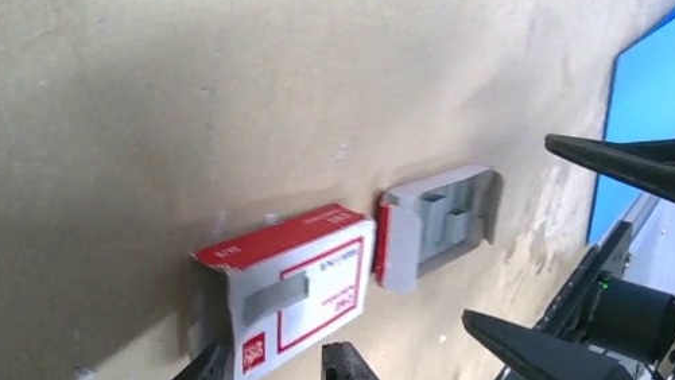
In this image, is the box @ (x=283, y=275) narrower than 1.6 centimetres?
Nope.
Report the depth value at the box @ (x=283, y=275). [centimeters]
16.5 centimetres.
